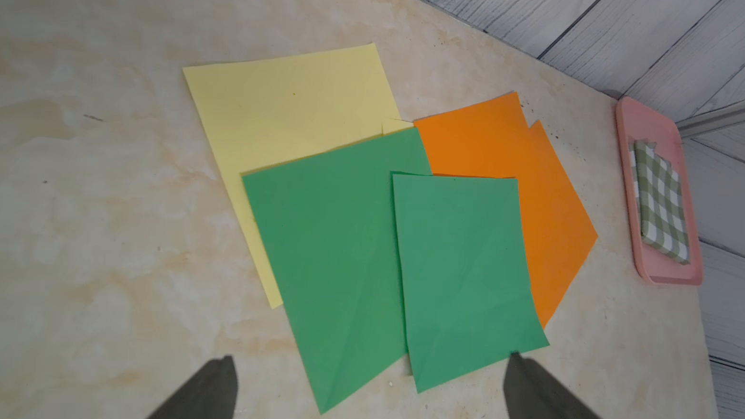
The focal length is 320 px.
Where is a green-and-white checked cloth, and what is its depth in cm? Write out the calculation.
Location: (658, 186)
Endpoints: (652, 143), (667, 255)
Apparent size = sqrt((667 - 652)^2 + (255 - 143)^2) = 113 px
Real size ≈ 18.8 cm
Distance from the camera = focal length * real size / apparent size = 320 * 18.8 / 113 = 53.2 cm
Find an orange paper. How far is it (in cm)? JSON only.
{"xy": [480, 140], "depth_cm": 39.4}
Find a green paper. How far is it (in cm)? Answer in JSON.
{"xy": [470, 307], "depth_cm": 33.7}
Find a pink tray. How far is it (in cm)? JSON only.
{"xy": [642, 124], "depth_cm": 57.6}
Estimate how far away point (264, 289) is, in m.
0.25
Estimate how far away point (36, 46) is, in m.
0.21
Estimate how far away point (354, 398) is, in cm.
26.6
